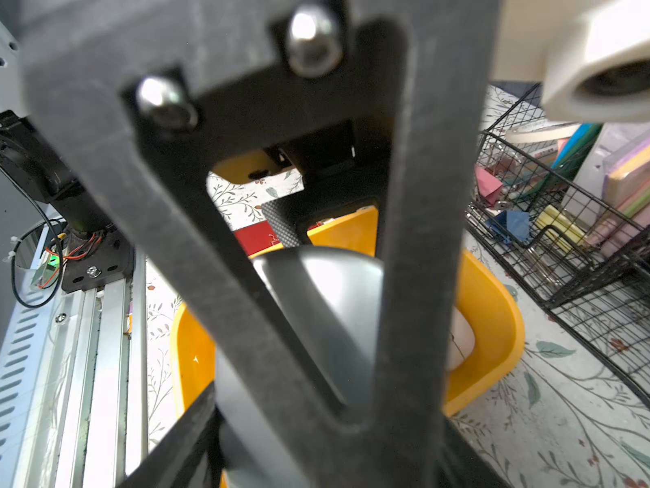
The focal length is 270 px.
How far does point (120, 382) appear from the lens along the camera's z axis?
24.6 cm

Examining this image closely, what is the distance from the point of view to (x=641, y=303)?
0.274m

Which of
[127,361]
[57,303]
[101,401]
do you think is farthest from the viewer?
[57,303]

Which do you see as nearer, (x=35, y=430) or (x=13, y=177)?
(x=35, y=430)

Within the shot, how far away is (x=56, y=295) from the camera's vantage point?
0.967 ft

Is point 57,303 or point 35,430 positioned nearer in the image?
point 35,430

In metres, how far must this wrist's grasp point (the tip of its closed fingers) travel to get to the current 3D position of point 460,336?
0.187

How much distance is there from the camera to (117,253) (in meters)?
0.320

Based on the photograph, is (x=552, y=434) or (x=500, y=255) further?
(x=500, y=255)

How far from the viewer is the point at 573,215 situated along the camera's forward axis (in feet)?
0.976

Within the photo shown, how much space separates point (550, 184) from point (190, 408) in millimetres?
378

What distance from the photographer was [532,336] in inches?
10.17

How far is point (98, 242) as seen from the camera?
0.327 meters

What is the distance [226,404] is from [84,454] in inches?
9.56

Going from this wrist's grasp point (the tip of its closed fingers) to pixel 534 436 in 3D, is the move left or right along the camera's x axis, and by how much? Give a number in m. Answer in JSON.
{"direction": "right", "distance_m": 0.160}

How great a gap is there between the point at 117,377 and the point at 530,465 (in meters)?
0.342

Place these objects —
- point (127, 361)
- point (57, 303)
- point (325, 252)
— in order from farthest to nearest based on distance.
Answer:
point (57, 303) > point (127, 361) > point (325, 252)

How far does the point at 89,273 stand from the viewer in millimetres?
300

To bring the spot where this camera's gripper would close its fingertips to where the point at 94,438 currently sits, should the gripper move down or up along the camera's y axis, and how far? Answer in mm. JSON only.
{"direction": "down", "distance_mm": 98}

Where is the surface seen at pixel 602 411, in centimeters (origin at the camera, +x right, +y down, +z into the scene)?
(21.6, 12.2, 22.2)

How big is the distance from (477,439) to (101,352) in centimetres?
34.0

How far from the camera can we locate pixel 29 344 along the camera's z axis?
0.266 meters

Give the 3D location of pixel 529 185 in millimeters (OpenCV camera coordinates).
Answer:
(237, -64, 323)

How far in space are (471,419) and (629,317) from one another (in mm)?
188

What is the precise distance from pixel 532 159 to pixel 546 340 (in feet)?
0.566

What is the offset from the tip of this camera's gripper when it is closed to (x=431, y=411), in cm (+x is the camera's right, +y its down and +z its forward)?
(2.1, -2.1, -4.6)

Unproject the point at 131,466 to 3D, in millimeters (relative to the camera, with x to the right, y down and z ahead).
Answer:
(-148, 159, 208)
